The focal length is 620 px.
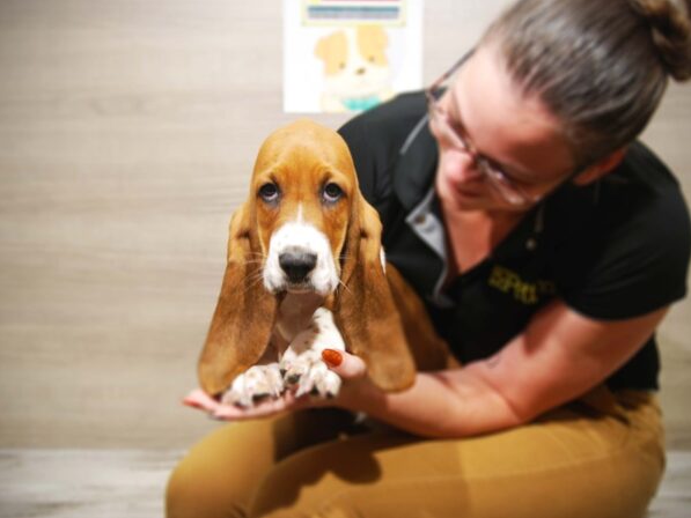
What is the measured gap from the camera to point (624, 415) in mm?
1619

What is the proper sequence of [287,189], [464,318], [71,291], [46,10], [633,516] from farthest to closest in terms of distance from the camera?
[633,516] → [464,318] → [71,291] → [46,10] → [287,189]

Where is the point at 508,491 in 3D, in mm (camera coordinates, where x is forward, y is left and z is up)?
(1384, -366, -523)

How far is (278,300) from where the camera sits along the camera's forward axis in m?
0.49

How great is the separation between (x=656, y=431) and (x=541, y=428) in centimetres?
32

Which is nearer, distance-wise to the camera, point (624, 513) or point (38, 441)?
point (38, 441)

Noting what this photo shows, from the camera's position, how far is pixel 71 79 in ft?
2.26

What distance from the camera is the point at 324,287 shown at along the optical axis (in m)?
0.47

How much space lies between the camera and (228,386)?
580 mm

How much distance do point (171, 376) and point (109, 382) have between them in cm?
8

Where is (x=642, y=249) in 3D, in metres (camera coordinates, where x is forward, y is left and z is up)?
(1.32, -0.64, 0.02)

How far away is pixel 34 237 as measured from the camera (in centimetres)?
76

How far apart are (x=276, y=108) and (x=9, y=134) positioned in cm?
33

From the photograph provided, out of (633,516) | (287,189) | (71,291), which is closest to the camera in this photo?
(287,189)

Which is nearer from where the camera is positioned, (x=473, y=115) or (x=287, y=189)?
(x=287, y=189)

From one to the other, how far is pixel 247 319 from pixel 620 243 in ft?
3.41

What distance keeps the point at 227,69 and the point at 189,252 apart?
219 mm

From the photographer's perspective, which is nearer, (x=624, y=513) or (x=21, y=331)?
(x=21, y=331)

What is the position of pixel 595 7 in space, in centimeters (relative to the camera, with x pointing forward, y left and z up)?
(89, -36, 36)

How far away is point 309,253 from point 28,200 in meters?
0.46

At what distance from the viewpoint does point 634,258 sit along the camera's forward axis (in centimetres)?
133

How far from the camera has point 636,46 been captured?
0.92 meters

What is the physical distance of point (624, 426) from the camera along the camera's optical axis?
5.26 feet
